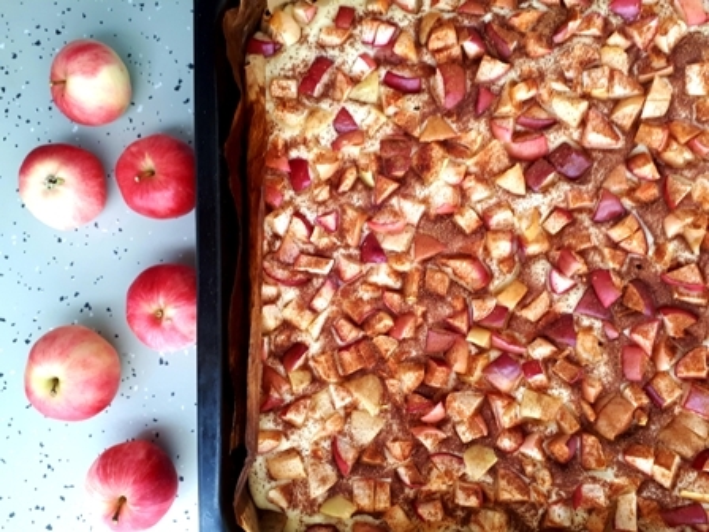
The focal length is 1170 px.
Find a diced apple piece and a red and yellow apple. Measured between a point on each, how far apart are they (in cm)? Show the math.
Diced apple piece: at (614, 417), depth: about 76.0 cm
Red and yellow apple: at (72, 374), depth: about 78.7 cm
Gap in the image plane: about 36.1 cm
Depth gap = 78.7 - 76.0 = 2.7 cm
Distance = sqrt(gap in the image plane^2 + depth gap^2) = sqrt(36.1^2 + 2.7^2) = 36.2 cm
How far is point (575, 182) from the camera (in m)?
0.771
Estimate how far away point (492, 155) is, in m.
0.772
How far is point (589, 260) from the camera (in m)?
0.772
